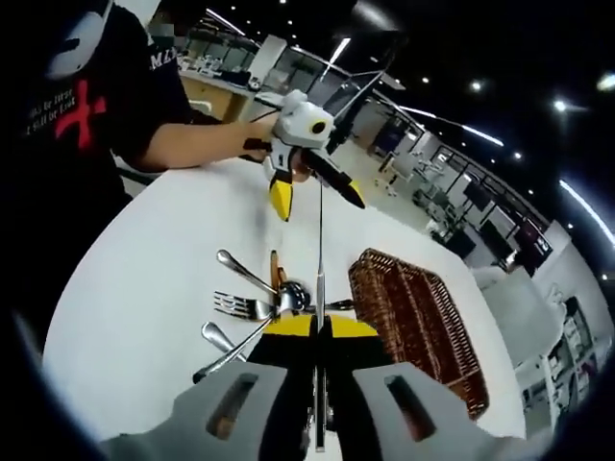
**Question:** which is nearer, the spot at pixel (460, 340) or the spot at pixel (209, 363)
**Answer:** The spot at pixel (209, 363) is in front.

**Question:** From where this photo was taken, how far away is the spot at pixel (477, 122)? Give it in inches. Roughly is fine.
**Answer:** 118 inches from the camera.

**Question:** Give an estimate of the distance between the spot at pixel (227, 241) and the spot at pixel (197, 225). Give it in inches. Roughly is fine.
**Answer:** That's roughly 2 inches.

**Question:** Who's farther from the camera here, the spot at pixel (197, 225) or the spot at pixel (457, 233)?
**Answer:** The spot at pixel (457, 233) lies farther out.

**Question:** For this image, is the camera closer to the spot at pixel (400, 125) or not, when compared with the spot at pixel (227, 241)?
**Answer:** nope

